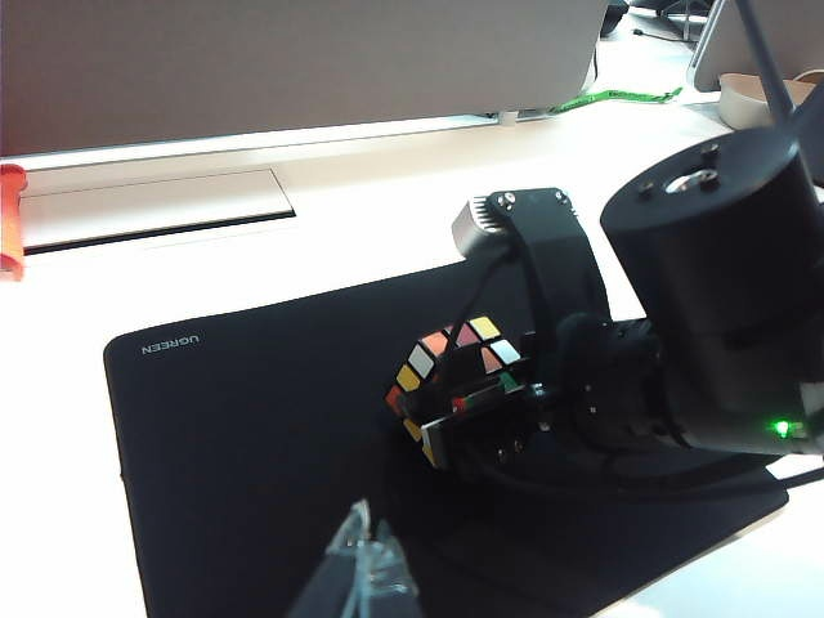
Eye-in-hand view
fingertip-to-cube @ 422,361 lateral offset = 0.7 centimeters to the right.
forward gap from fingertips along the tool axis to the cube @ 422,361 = 20.0 centimeters.
